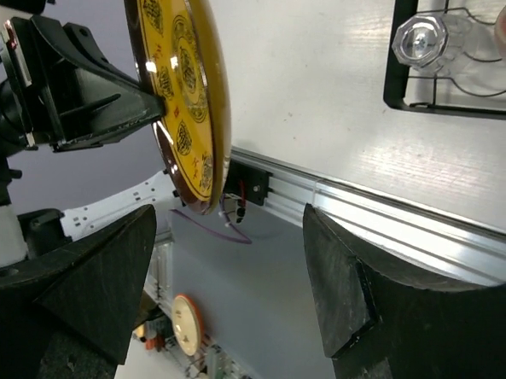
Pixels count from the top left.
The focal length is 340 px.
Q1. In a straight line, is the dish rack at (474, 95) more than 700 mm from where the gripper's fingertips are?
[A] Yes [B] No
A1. B

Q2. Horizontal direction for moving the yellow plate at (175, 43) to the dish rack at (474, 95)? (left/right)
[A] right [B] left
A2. A

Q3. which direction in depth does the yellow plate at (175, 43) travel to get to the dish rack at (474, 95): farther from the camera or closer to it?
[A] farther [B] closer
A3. A

